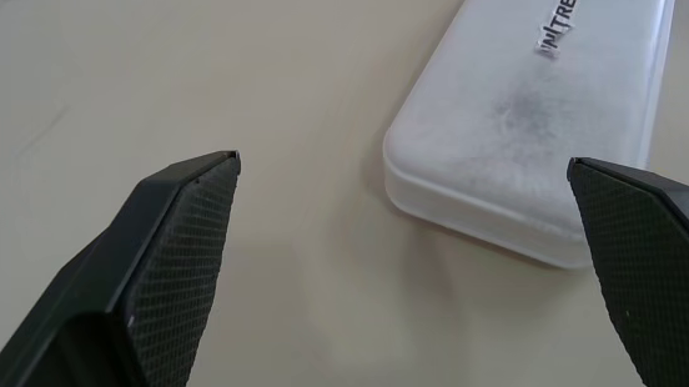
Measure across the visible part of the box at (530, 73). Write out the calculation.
Real size: about 7.2 cm
Opposite edges: (440, 41), (654, 117)
Apparent size = sqrt((654 - 440)^2 + (117 - 41)^2) = 227 px
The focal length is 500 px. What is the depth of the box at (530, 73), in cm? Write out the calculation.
Distance = focal length * real size / apparent size = 500 * 7.2 / 227 = 15.9 cm
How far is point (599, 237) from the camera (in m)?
0.09
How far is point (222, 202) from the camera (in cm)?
9.2
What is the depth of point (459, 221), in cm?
14.8
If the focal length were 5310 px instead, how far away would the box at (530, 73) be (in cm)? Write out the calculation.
Distance = focal length * real size / apparent size = 5310 * 7.2 / 227 = 168.4 cm
